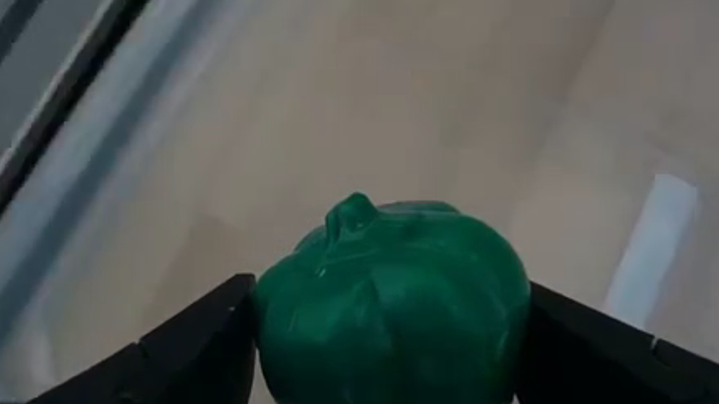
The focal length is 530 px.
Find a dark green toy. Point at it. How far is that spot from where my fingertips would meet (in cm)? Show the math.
Where the fingertips would meet: at (379, 304), depth ≈ 11.0 cm
Dark green toy: at (394, 303), depth ≈ 7.4 cm
Forward = object depth - fingertip depth = 7.4 - 11.0 = -3.6 cm
Right of the fingertips ≈ -0.1 cm
Down from the fingertips ≈ -0.6 cm
Total distance = √(forward² + right² + down²) = √((-3.6)² + (-0.1)² + (-0.6)²) = 3.7 cm
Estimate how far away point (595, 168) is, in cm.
15.6
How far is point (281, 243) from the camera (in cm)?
16.4
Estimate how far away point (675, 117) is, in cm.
15.8
